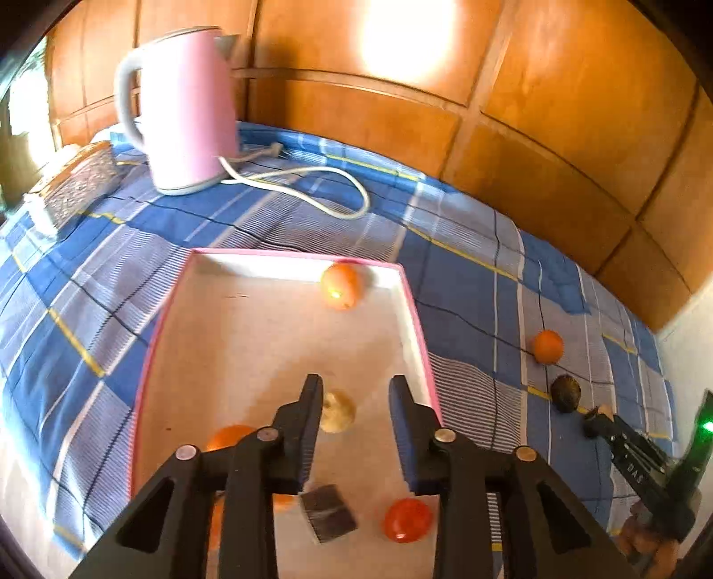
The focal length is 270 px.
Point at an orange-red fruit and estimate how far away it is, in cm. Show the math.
Position in the image: (341, 286)
Edges: (333, 263), (350, 308)
Size in the image = √((350 - 333)² + (308 - 263)²) = 48 px
True size ≈ 3.9 cm
Distance from the camera = focal length × true size / size in the image = 270 × 3.9 / 48 = 21.9 cm
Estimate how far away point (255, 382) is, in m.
0.18
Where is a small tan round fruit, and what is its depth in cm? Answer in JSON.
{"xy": [338, 412], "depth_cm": 15.0}
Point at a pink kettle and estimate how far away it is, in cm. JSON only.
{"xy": [181, 107], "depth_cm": 21.2}
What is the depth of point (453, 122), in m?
0.33
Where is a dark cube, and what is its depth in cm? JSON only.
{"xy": [329, 512], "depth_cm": 11.1}
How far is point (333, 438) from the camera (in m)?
0.17
